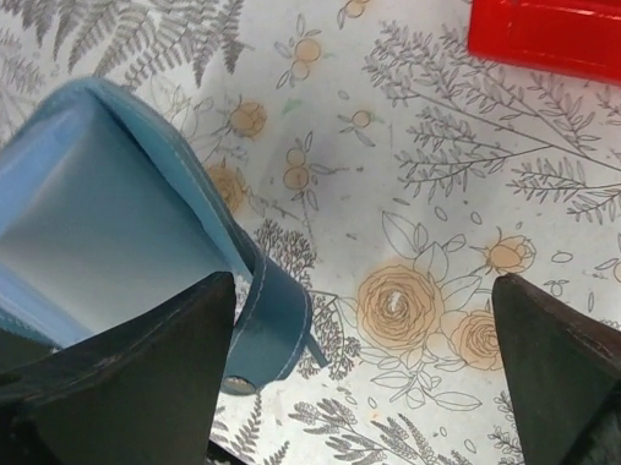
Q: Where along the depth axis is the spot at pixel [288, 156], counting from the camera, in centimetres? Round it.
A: 26 cm
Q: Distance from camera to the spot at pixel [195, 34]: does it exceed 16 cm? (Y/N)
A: Y
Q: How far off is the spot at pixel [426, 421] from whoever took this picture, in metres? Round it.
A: 0.24 m
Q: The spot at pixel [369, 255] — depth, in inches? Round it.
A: 10 in
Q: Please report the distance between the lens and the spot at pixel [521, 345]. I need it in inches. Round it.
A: 5 in
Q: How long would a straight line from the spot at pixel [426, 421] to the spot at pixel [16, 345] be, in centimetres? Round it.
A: 23 cm
